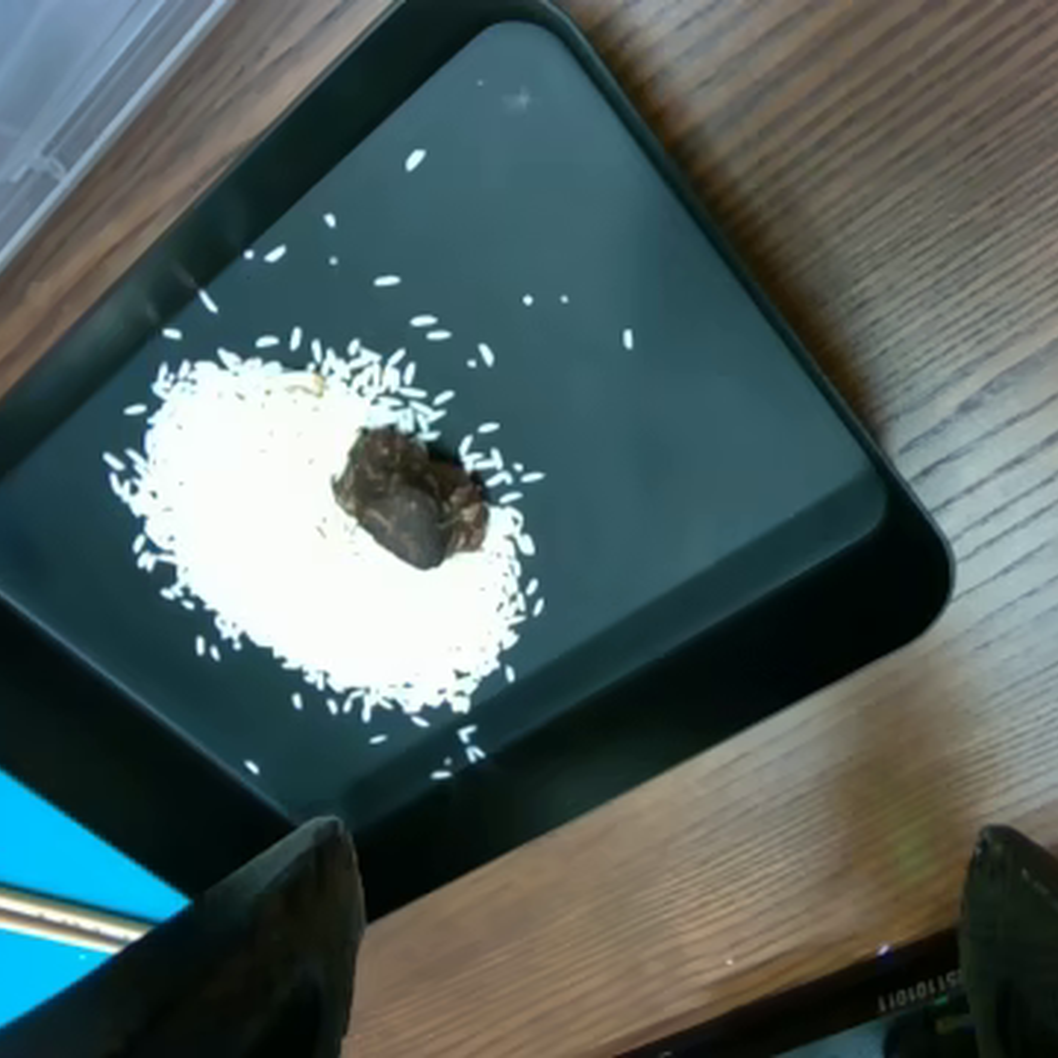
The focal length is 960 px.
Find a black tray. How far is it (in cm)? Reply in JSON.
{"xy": [759, 571], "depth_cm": 28.8}
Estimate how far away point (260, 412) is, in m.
0.266
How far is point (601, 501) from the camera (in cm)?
27.7
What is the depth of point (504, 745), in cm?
32.7
